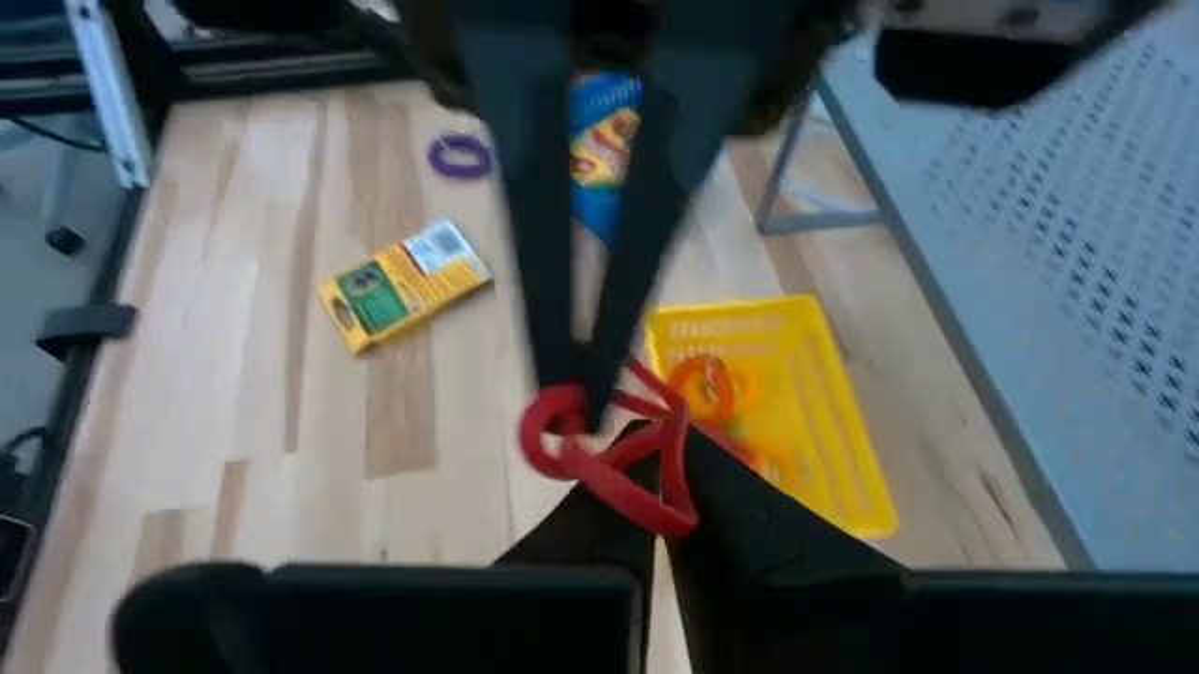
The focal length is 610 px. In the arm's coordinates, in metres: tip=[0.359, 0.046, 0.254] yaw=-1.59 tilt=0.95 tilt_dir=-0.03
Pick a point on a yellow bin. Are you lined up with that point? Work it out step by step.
Yellow bin: pixel (797, 422)
Where the gripper would land if lowered straight down: (615, 647)
Offset right in the picture: about 0.121 m
Offset up in the picture: about 0.133 m
Picture right, in the arm's axes = (cos(yaw), sin(yaw)) = (cos(-1.59), sin(-1.59)) = (-0.019, -1.000)
Picture up, in the arm's axes = (-sin(yaw), cos(yaw)) = (1.000, -0.019)
Move = offset right * picture right + offset up * picture up = 0.121 * (-0.019, -1.000) + 0.133 * (1.000, -0.019) = (0.131, -0.124) m
New position = tip + move = (0.359, 0.046) + (0.131, -0.124) = (0.490, -0.078) m
Distance to move = sqrt(0.131^2 + (-0.124)^2) = 0.180 m
Lined up (within 0.02 m)? 0.180 >= 0.02, so no
